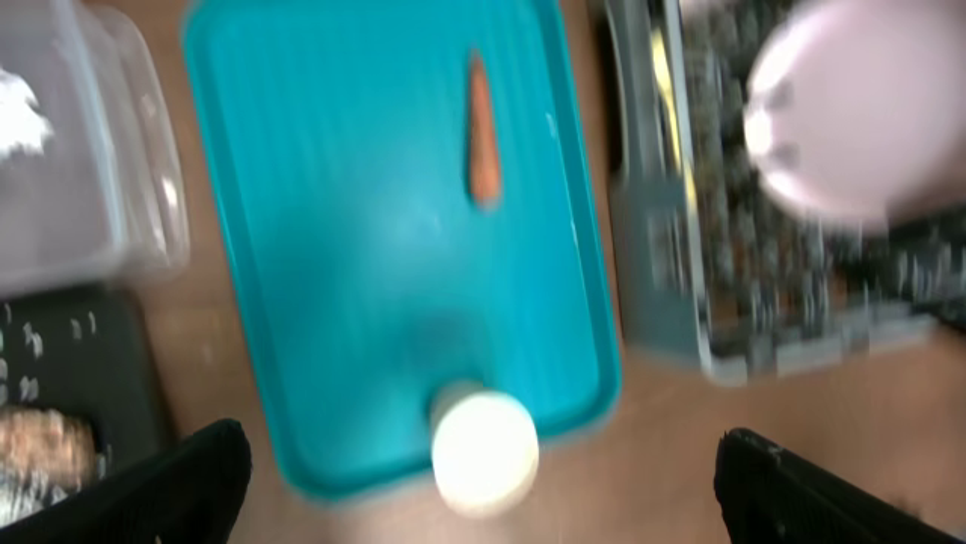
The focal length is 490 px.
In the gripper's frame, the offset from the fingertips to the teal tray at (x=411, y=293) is 6.1 centimetres to the left, 12.5 centimetres down and 29.2 centimetres forward.
